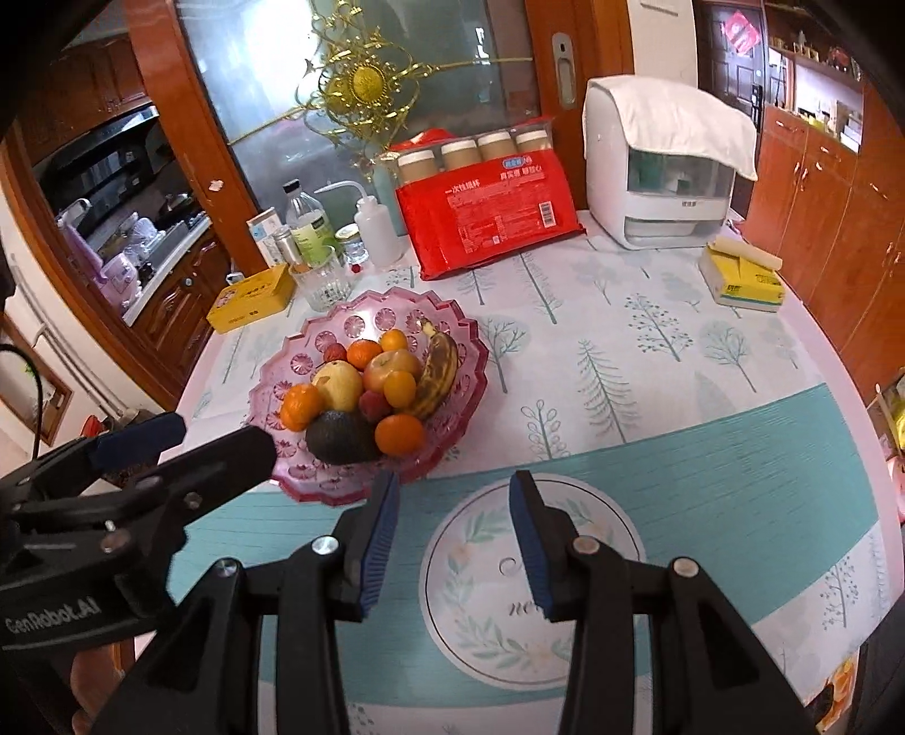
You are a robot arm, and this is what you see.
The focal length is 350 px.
Input: What is the Euclidean distance between the white appliance at <664, 149> and the smaller orange at <400, 386>?
Output: 18.5in
Input: How wide does the orange fruit at <397, 435> measure?
Output: 1.8in
